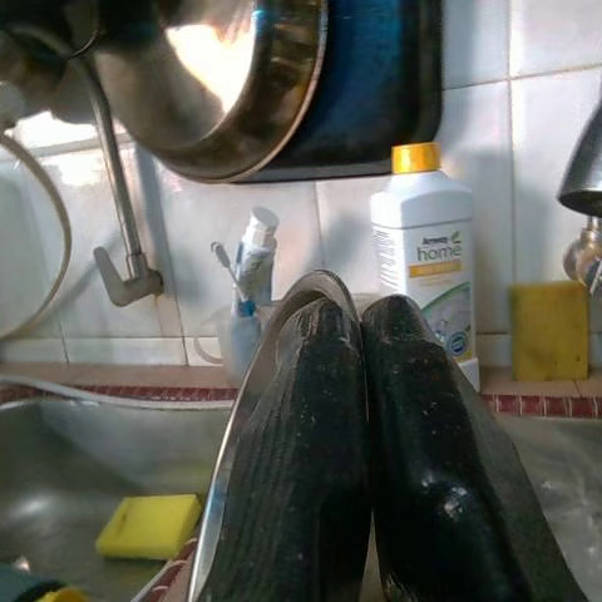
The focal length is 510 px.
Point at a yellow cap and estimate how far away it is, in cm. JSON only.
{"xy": [409, 157], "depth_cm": 41.2}
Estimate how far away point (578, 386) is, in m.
0.445
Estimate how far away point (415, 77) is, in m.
0.425
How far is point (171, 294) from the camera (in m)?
0.603
